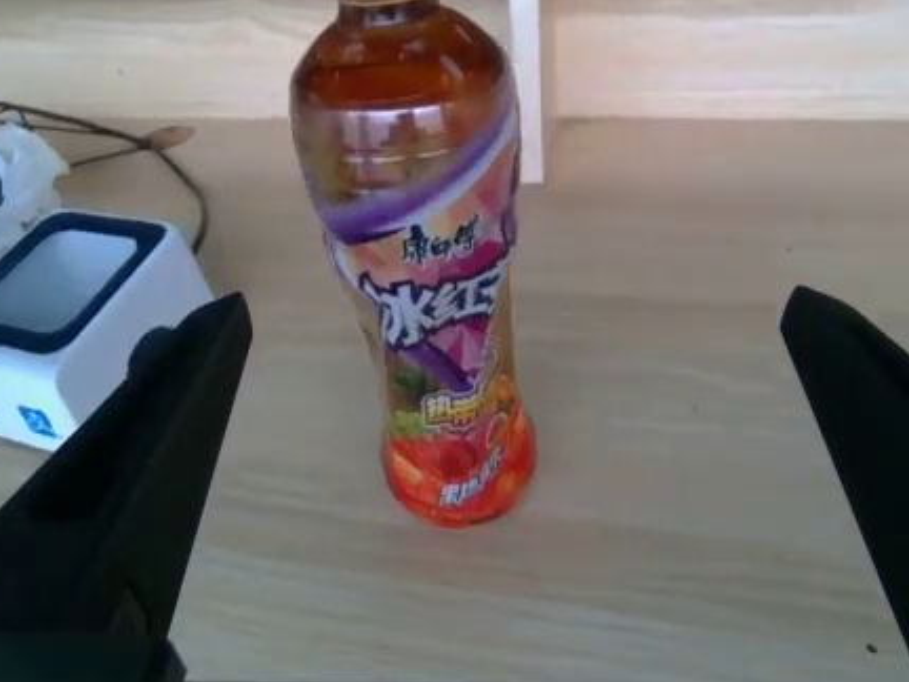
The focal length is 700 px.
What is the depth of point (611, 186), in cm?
46.4
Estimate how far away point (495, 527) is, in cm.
29.1
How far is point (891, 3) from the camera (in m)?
0.437
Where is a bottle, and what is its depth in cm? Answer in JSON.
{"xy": [405, 112], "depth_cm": 16.3}
